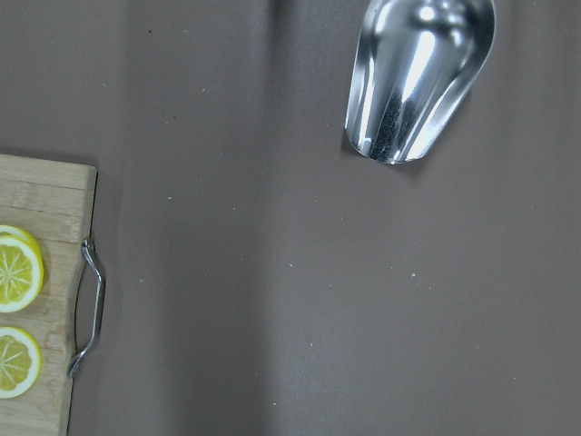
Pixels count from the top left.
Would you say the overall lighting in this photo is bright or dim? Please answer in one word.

Dim

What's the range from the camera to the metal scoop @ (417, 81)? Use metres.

0.329 metres

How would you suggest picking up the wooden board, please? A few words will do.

Hold it level by its metal handle, supporting the underside.

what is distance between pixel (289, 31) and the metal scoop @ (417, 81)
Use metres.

0.115 metres

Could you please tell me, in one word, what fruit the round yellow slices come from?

Lemon

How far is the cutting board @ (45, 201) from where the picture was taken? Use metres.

0.345 metres

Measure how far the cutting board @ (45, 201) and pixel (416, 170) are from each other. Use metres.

0.308 metres

